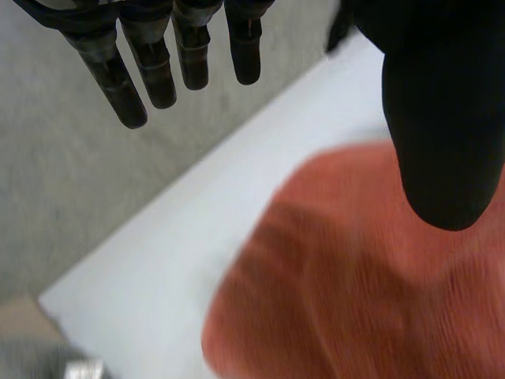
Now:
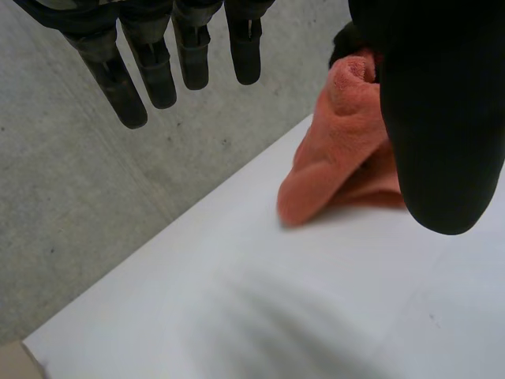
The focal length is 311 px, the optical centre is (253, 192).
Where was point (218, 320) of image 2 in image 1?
[215, 269]
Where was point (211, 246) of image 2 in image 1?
[209, 203]
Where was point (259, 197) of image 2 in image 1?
[257, 154]
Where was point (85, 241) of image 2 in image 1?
[88, 204]
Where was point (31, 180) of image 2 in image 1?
[29, 144]
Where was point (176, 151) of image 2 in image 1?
[173, 111]
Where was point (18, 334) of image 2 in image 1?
[32, 291]
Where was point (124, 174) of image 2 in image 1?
[121, 136]
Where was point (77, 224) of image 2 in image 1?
[79, 187]
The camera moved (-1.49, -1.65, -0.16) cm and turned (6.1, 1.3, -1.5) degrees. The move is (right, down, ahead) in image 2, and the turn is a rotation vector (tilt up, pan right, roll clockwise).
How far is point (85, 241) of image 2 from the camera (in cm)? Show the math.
Match in image 1: (88, 204)
Lens distortion: small
Without the rotation = (88, 204) rotated by (-6.1, -1.3, 1.5) degrees = (77, 233)
Disparity in x = 77 - 85 = -8 px, too small to triangulate
Estimated depth ~ 60.1 cm
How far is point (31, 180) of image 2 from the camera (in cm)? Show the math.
Match in image 1: (29, 144)
Lens distortion: small
Without the rotation = (29, 144) rotated by (-6.1, -1.3, 1.5) degrees = (22, 171)
Disparity in x = 22 - 31 = -9 px, too small to triangulate
Estimated depth ~ 54.9 cm
